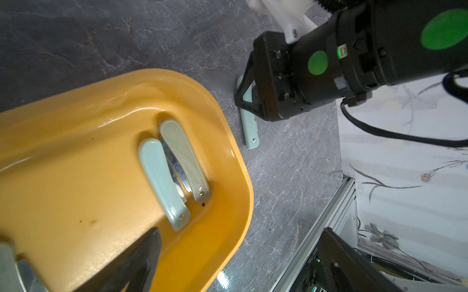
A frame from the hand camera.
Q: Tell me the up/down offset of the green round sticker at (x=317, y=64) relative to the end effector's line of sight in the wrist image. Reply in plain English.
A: Shift 83 mm up to line up.
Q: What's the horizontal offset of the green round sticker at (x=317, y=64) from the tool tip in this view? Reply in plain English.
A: Something like 58 mm right.
